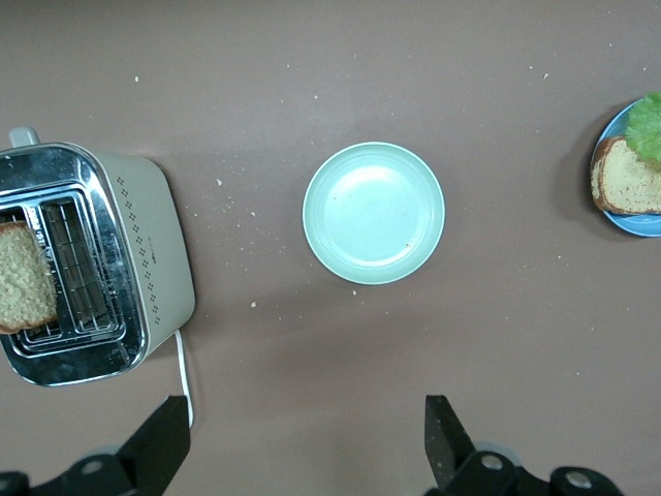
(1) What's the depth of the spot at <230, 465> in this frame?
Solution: Roughly 635 millimeters.
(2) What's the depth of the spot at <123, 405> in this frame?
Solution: Roughly 616 millimeters.
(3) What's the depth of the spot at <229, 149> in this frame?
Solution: Roughly 563 millimeters.
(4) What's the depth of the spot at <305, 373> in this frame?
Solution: Roughly 614 millimeters.
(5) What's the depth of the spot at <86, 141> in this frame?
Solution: Roughly 558 millimeters.
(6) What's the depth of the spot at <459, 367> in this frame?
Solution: Roughly 618 millimeters.
